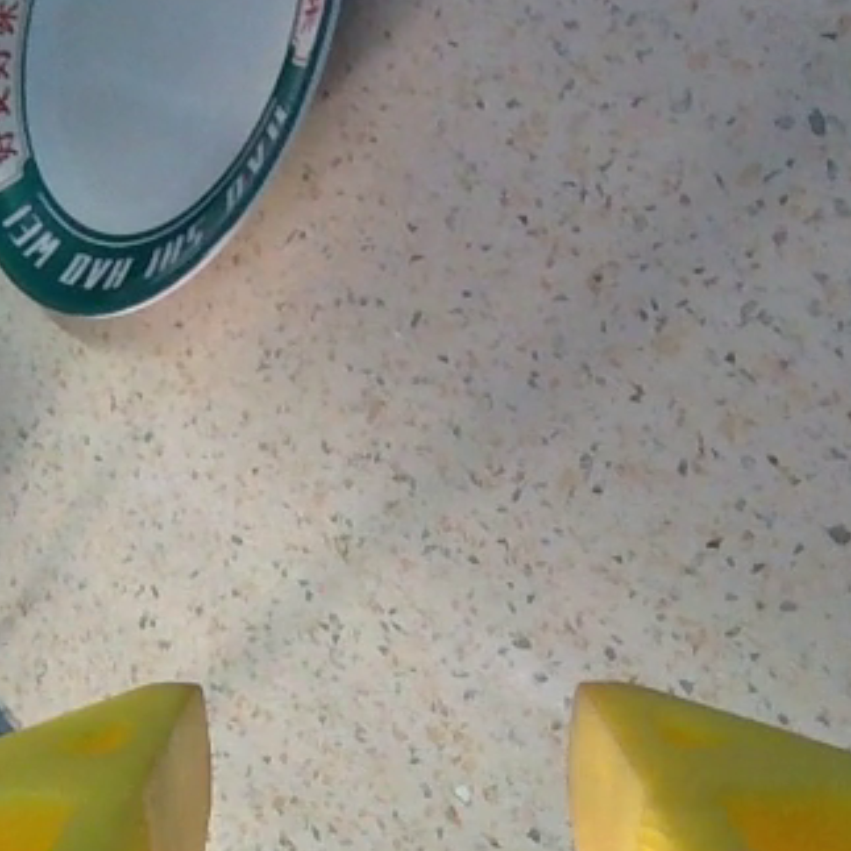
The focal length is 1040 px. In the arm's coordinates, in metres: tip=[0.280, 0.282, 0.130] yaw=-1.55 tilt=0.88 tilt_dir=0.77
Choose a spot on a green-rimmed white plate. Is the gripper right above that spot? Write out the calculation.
Green-rimmed white plate: at (154, 6)
Where the gripper would land: (804, 616)
Error right in the picture ≈ -0.176 m
Error up in the picture ≈ 0.169 m
Picture right, in the arm's axes = (cos(yaw), sin(yaw)) = (cos(-1.55), sin(-1.55)) = (0.021, -1.000)
Picture up, in the arm's axes = (-sin(yaw), cos(yaw)) = (1.000, 0.021)
Move = error right × picture right + error up × picture up = -0.176 × (0.021, -1.000) + 0.169 × (1.000, 0.021) = (0.165, 0.180) m
Target = tip + move = (0.280, 0.282) + (0.165, 0.180) = (0.445, 0.462) m
Length of the move = √(0.165² + 0.180²) = 0.244 m
Lined up (within 0.02 m)? 0.244 ≥ 0.02, so no
